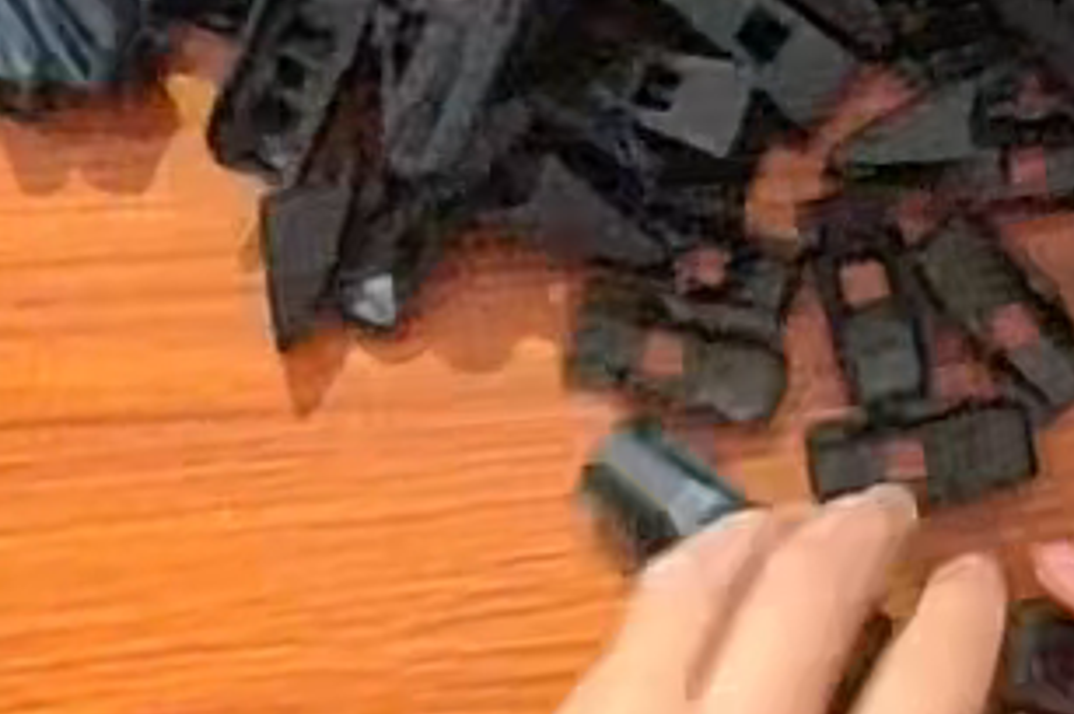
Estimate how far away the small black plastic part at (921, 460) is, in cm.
36.6
